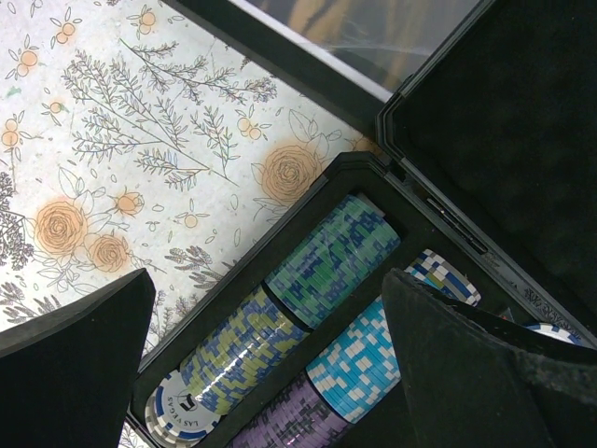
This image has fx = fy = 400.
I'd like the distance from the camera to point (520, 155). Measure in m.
0.21 metres.

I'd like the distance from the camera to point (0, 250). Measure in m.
0.28 metres.

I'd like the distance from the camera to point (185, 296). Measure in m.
0.28 metres.

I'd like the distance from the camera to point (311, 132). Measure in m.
0.28 metres.

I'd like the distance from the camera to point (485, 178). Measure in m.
0.22 metres.

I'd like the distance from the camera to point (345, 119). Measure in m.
0.28 metres.

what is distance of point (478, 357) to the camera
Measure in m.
0.08 metres.

